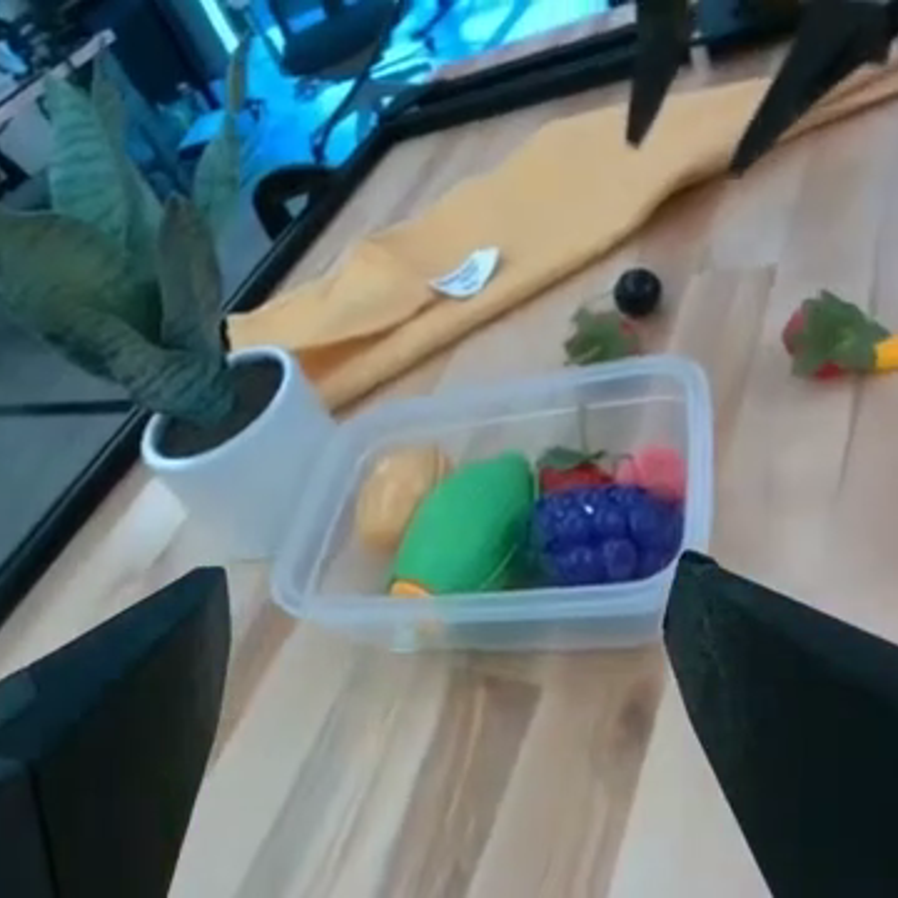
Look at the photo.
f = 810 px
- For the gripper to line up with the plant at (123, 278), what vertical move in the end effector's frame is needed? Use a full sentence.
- In the end effector frame, the vertical misalignment between the approach axis and the plant at (123, 278) is 1.0 cm up.
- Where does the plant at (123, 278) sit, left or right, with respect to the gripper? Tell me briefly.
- Measured against the claw, the plant at (123, 278) lies left.
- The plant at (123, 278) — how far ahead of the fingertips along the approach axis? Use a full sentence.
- The approach depth from the fingertips to the plant at (123, 278) is about 25.5 cm.
